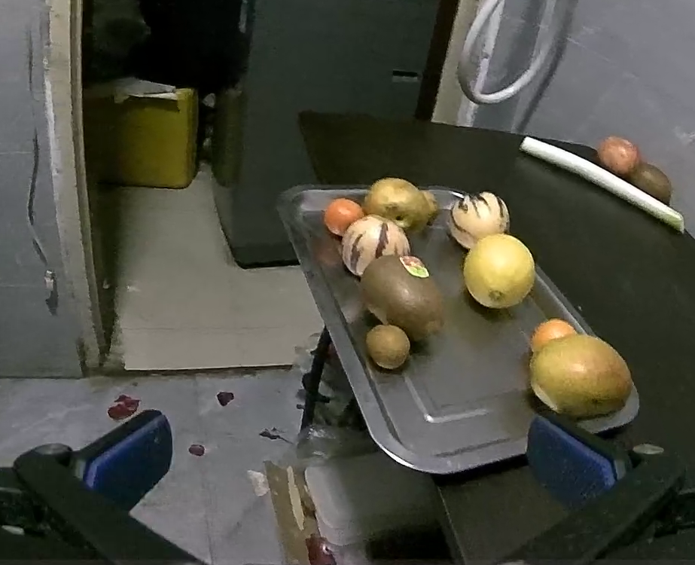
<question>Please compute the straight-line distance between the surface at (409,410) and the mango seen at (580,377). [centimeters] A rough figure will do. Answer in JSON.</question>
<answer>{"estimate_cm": 11}</answer>
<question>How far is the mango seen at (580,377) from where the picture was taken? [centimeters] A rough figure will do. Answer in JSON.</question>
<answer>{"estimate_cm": 32}</answer>
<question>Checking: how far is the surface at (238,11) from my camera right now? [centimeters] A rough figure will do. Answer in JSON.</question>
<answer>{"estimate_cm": 129}</answer>
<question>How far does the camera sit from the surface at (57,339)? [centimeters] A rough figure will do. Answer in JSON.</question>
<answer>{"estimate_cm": 112}</answer>
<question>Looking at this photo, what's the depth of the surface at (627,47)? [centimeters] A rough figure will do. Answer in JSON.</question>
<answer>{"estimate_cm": 72}</answer>
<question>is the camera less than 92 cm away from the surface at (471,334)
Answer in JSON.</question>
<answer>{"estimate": true}</answer>
